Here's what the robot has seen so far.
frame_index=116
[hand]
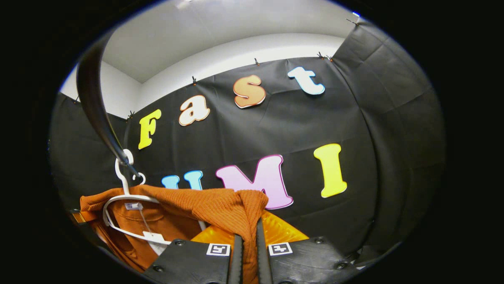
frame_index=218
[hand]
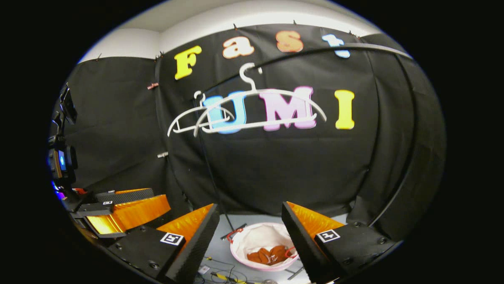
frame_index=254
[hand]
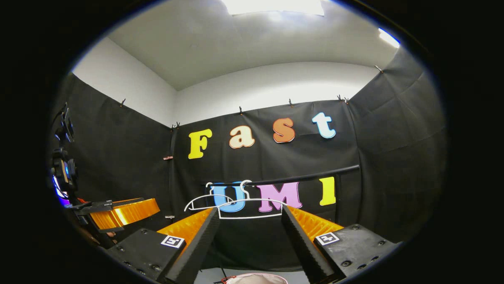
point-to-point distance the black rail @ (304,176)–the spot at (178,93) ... 258.9 centimeters
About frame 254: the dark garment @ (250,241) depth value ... 82.3 centimeters
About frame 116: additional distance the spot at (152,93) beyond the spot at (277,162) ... 77.1 centimeters
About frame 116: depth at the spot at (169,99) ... 85.2 centimeters
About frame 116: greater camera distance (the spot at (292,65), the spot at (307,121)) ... the spot at (292,65)
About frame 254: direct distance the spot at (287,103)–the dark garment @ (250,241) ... 149.0 centimeters
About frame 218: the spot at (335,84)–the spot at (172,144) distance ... 136.7 centimeters
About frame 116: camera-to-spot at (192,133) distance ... 73.7 centimeters
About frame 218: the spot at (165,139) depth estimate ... 96.8 centimeters
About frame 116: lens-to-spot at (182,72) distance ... 140.1 centimeters
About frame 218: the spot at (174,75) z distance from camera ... 82.5 centimeters
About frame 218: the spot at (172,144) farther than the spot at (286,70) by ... 27.3 centimeters
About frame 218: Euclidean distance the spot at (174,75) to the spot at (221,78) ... 43.2 centimeters
